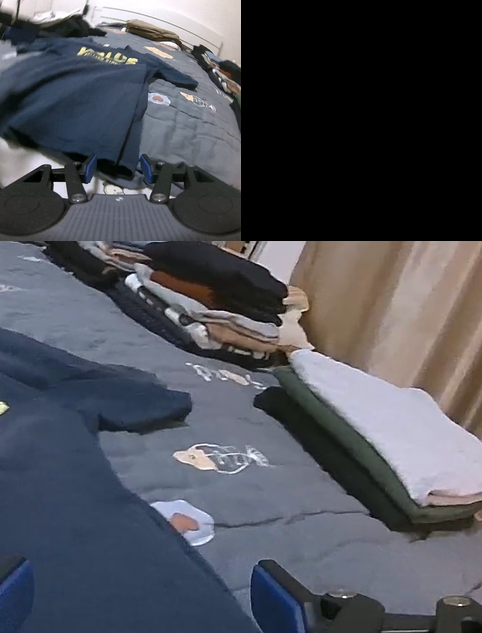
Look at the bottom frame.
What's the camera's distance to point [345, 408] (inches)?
28.5 inches

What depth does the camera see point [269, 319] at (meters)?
1.128 meters

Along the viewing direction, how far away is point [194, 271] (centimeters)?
104.5 centimeters

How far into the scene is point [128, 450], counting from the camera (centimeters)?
51.9 centimeters

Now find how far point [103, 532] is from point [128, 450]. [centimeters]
18.0 centimeters

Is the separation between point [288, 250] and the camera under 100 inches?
yes

